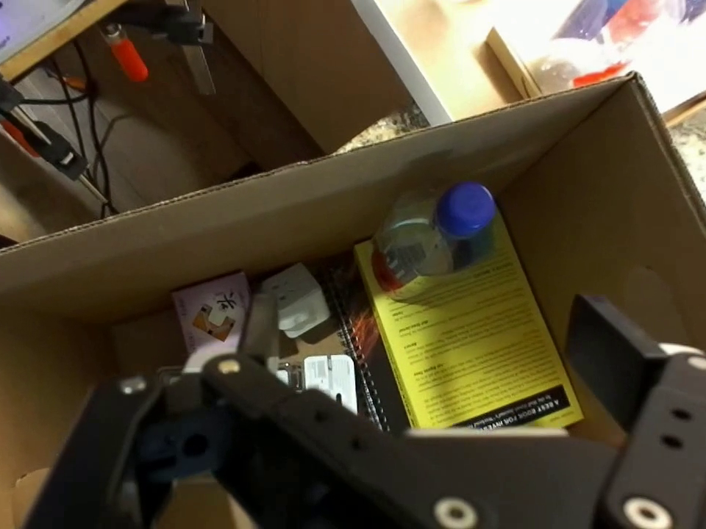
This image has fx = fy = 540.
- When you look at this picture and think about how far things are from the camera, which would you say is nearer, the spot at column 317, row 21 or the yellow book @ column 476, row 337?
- The yellow book @ column 476, row 337.
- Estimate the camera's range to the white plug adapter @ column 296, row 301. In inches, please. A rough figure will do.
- 18 inches.
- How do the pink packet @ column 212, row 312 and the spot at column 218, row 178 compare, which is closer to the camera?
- The pink packet @ column 212, row 312.
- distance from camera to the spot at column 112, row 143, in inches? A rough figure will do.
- 54 inches.
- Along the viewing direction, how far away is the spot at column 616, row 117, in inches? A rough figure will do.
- 13 inches.
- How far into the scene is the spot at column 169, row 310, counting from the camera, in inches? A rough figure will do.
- 19 inches.
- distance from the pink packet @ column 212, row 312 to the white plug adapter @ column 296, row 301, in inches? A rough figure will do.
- 3 inches.
